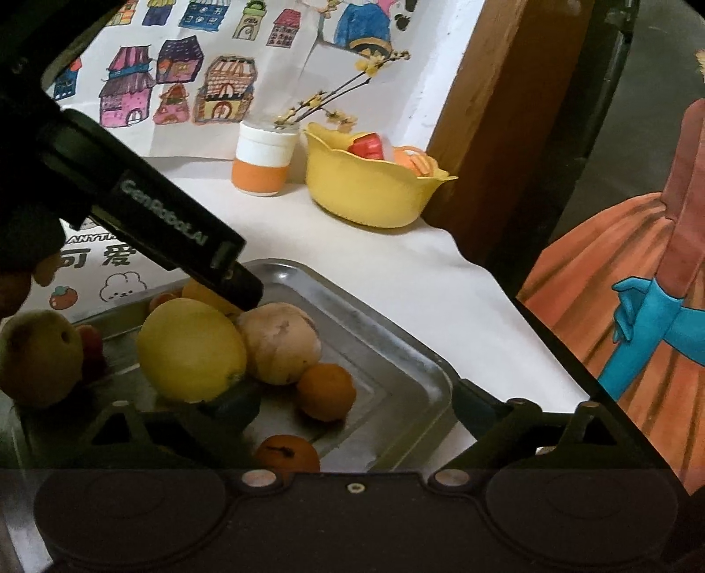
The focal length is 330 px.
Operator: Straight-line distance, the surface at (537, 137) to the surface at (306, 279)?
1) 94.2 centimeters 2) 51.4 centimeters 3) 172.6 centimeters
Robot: 2
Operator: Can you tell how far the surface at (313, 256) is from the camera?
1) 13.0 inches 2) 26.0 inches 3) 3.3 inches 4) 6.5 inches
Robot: 1
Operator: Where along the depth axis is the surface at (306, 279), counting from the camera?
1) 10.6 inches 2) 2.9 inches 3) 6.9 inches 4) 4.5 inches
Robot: 1
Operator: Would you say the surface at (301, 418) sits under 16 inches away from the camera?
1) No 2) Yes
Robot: 2
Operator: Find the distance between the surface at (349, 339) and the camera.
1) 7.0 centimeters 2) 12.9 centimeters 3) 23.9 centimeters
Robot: 3
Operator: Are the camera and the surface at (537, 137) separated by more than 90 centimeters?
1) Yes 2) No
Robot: 2
